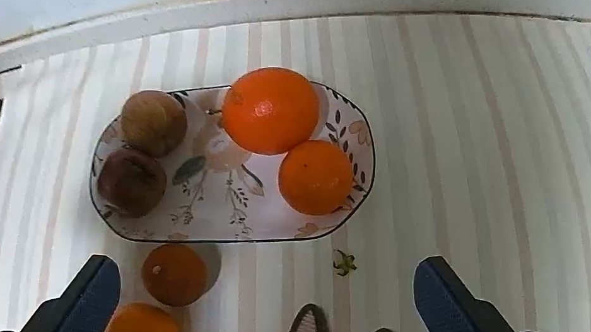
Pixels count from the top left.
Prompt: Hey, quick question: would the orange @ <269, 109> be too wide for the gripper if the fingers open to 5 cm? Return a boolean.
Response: True

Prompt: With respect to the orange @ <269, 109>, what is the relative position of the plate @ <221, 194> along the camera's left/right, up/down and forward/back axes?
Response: 4.5 cm to the left, 7.5 cm down, 4.7 cm forward

